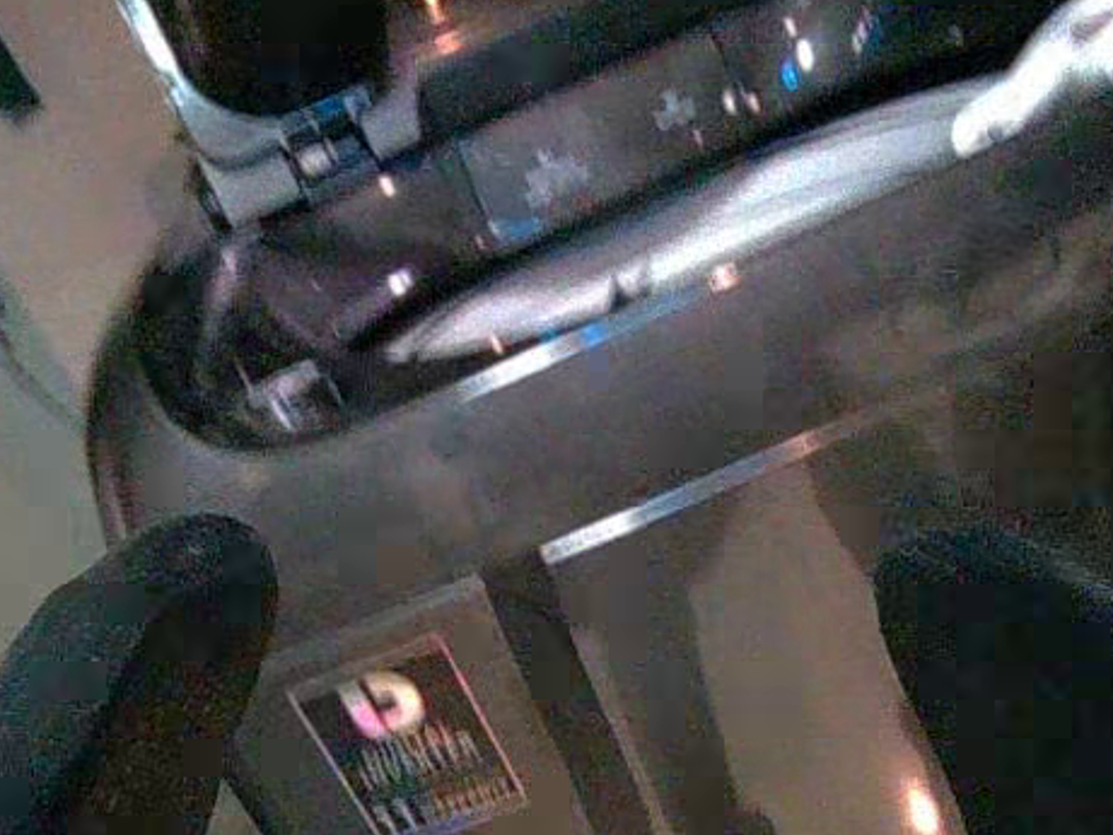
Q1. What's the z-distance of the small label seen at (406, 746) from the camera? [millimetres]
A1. That's 282 millimetres.

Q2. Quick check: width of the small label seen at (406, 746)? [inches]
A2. roughly 1.9 inches

